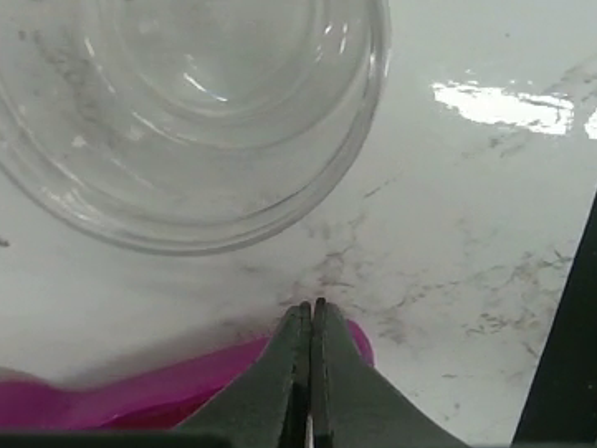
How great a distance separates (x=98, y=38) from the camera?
7.13 inches

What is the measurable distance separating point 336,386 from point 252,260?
115mm

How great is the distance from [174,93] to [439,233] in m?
0.088

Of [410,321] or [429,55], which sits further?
[410,321]

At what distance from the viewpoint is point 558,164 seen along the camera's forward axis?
18.3 centimetres

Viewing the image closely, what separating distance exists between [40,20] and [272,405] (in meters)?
0.141

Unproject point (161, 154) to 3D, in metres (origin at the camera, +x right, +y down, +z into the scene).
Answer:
(-0.040, -0.020, 0.193)

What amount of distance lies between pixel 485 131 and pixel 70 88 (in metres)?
0.119

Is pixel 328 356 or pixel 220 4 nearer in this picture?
pixel 328 356

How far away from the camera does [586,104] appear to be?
17.6cm

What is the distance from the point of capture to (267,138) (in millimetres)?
188

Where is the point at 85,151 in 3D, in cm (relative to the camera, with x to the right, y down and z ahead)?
(-6.3, -2.2, 19.5)

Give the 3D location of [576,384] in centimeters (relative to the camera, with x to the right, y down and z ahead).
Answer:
(9.6, 5.5, 22.0)

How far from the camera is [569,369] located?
217 millimetres

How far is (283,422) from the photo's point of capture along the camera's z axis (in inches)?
3.13

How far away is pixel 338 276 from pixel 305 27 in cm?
7.6

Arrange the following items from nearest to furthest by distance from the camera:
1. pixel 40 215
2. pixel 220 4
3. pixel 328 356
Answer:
1. pixel 328 356
2. pixel 220 4
3. pixel 40 215

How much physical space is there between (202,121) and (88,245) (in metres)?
0.057

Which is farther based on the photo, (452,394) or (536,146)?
(452,394)

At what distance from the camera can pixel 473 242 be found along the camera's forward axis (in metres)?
0.195

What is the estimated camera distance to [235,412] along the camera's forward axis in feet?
0.273

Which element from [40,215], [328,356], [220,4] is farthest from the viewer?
[40,215]

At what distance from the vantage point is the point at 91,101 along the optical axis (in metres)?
0.189
